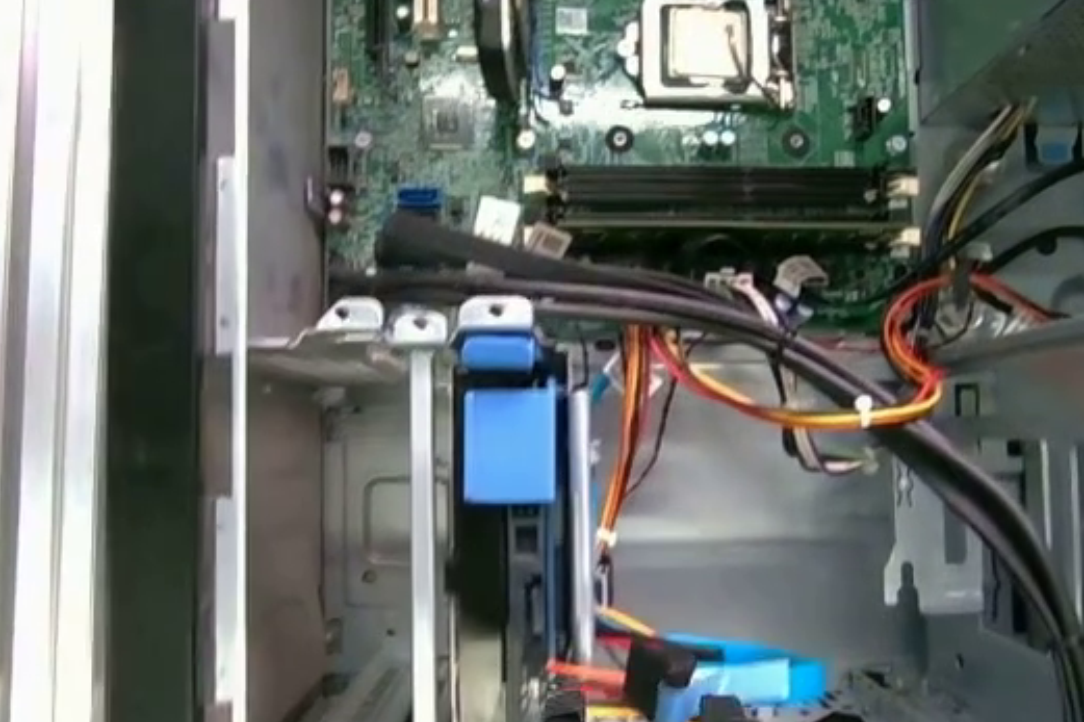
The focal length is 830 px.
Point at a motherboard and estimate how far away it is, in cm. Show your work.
Pixel: (660, 78)
Endpoints: (329, 88), (908, 88)
Apparent span = 908 - 329 = 579 px
Actual span ≈ 24.3 cm
Distance = focal length · actual span / apparent span = 830 · 24.3 / 579 = 34.8 cm
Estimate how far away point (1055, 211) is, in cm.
36.2
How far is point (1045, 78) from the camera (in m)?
0.317
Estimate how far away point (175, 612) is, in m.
0.172
